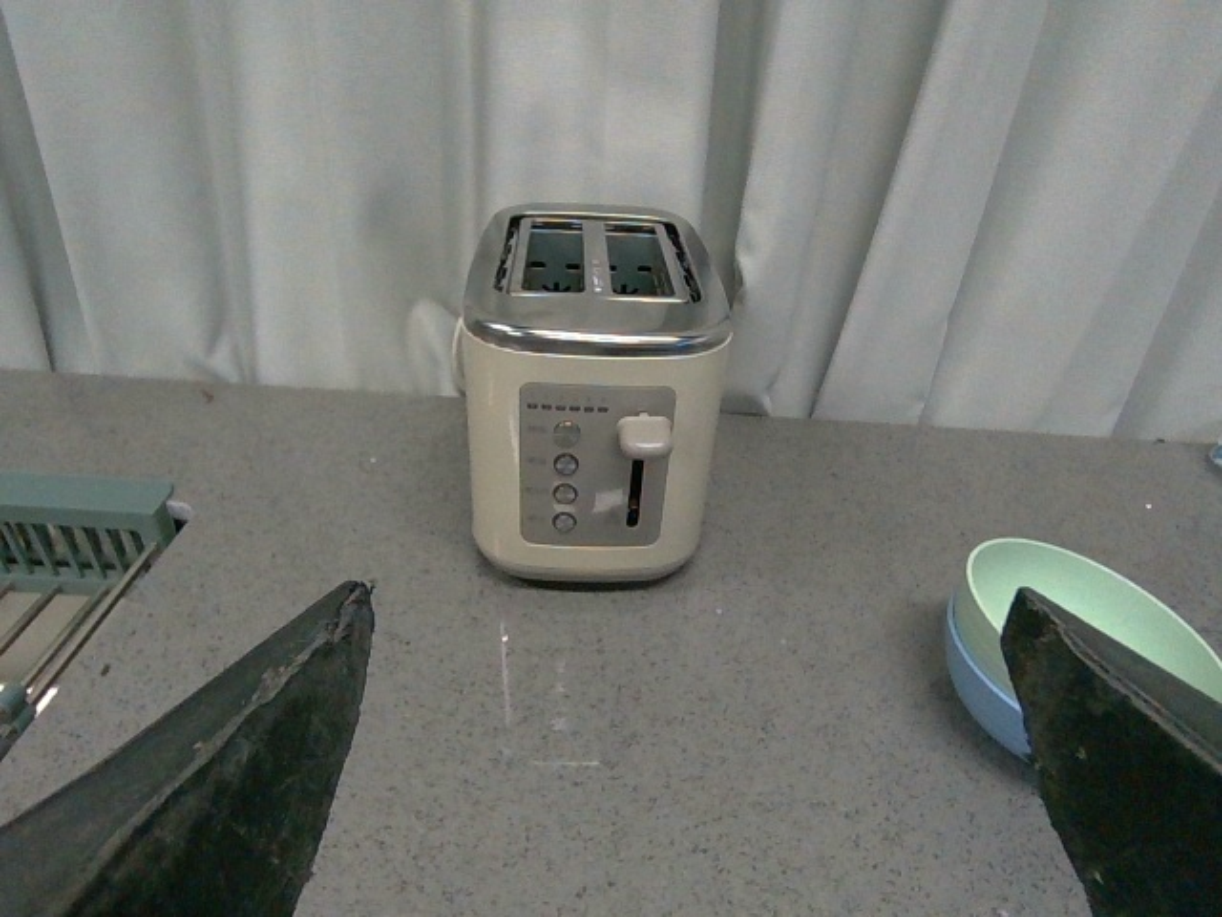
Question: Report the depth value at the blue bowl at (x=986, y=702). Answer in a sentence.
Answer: The estimated depth of the blue bowl at (x=986, y=702) from the camera is 38.5 cm.

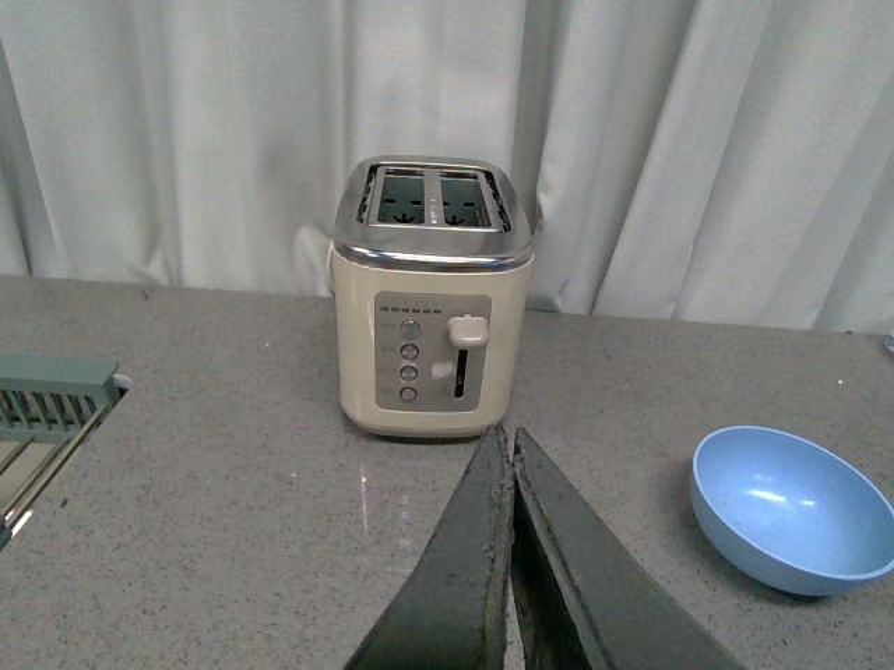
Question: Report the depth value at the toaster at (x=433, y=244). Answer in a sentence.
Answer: The estimated depth of the toaster at (x=433, y=244) from the camera is 39.7 cm.

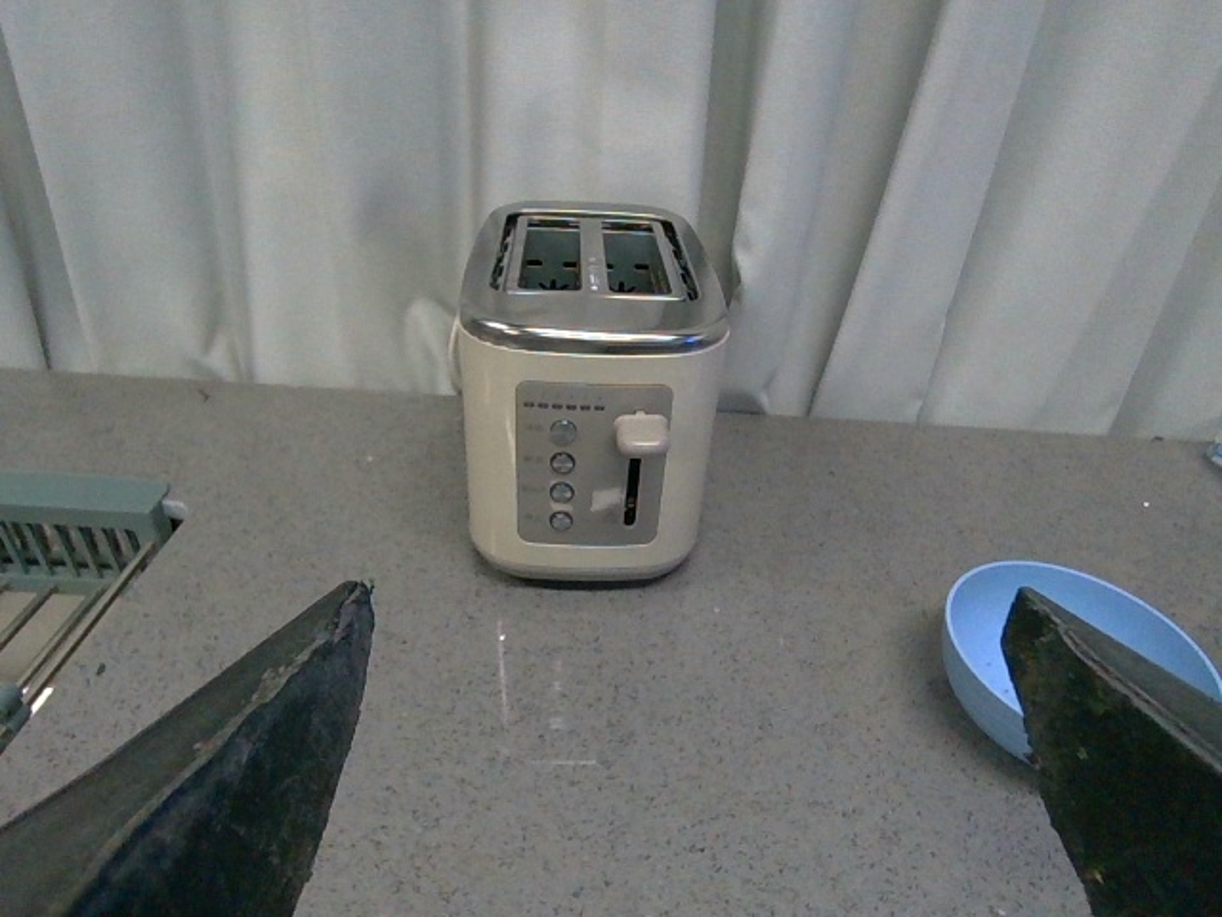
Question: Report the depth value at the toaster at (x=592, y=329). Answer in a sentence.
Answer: The estimated depth of the toaster at (x=592, y=329) from the camera is 39.3 cm.

